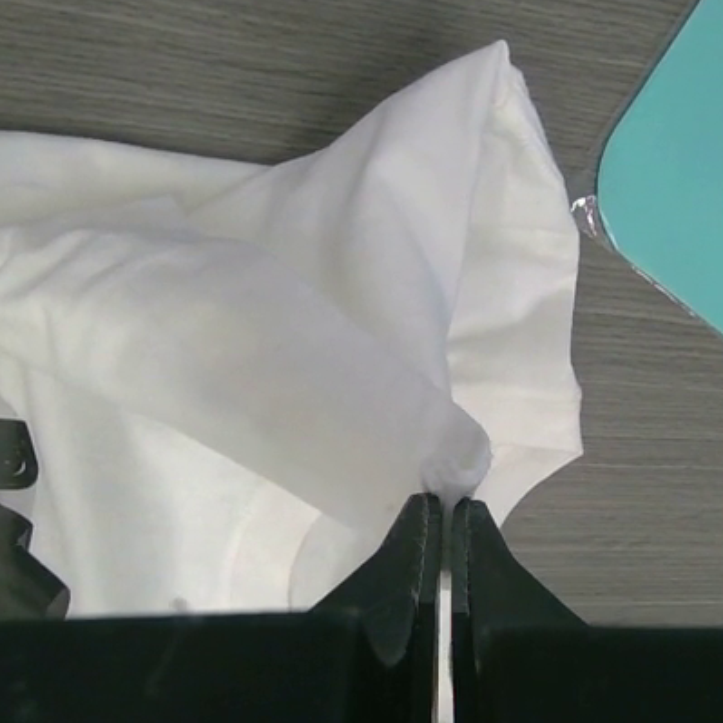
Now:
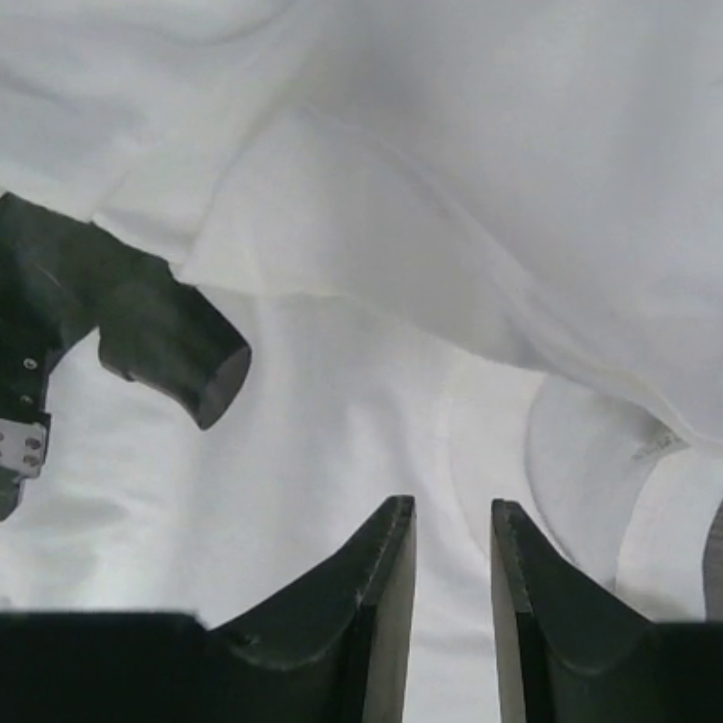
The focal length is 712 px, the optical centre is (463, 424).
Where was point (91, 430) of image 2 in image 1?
out of view
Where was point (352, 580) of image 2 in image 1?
on the gripper
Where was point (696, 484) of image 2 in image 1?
hidden
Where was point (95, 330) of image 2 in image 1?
out of view
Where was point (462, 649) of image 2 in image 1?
out of view
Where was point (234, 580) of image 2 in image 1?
out of view
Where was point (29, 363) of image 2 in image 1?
out of view
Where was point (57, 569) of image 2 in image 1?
out of view
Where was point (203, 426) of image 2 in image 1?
hidden
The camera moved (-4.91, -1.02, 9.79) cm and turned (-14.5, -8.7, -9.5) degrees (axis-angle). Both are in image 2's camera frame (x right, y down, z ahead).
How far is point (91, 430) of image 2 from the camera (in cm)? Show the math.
In image 1: out of view, so can't triangulate
Depth ≈ 20.5 cm
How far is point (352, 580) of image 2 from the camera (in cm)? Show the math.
In image 1: it moves with the camera, so can't triangulate
Depth ≈ 9.4 cm
